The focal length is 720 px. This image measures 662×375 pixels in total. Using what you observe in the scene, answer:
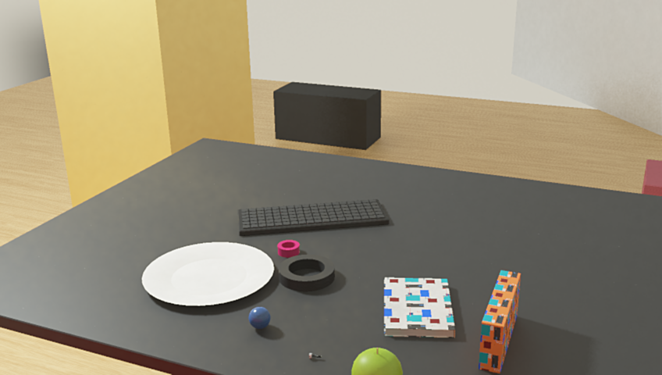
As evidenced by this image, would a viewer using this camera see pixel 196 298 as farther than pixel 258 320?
Yes

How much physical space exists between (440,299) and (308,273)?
293 mm

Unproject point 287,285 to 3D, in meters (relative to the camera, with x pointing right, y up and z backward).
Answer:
(-0.088, -0.198, -1.465)

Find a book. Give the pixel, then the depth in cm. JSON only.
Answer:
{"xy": [418, 308], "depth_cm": 135.8}

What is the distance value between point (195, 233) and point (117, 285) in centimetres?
27.2

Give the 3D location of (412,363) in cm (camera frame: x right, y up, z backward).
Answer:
(13.8, -29.8, -122.7)

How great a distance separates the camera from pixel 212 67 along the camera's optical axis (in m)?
2.692

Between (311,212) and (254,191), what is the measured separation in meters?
0.244

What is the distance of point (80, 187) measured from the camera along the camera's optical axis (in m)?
2.758

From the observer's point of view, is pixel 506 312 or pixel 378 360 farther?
pixel 506 312

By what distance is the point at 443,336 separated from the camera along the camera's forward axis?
4.260ft

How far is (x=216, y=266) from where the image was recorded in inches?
61.18

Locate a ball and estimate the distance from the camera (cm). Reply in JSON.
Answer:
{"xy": [259, 317], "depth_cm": 131.1}

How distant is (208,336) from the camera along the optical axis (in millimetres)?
1313

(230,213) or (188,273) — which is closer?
(188,273)

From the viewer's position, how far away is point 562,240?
64.98 inches

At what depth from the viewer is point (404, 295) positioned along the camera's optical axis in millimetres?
1401

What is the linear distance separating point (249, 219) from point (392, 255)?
1.227 feet

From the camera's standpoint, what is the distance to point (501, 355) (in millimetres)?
1183
